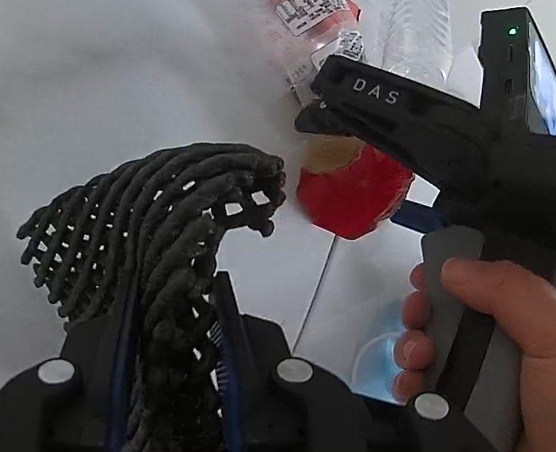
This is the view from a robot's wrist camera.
Q: What distance separates point (176, 400) from the camera (mm)? Use a full sentence.
A: Point (176, 400) sits 105 millimeters from the camera.
Q: Give the depth of point (14, 164) relative to the camera. (Unit: mm) Use a full sentence.
A: The camera sees point (14, 164) at a depth of 183 millimeters.
Q: Which one is more distant from the lens: point (324, 233) or point (17, 28)? Use a full sentence.
A: Of the pair point (324, 233) and point (17, 28), the one farther out is point (324, 233).
Q: What's the depth of point (445, 288) in this frame (mm)? Use a full sentence.
A: Seen from the camera, point (445, 288) lies at a depth of 162 millimeters.
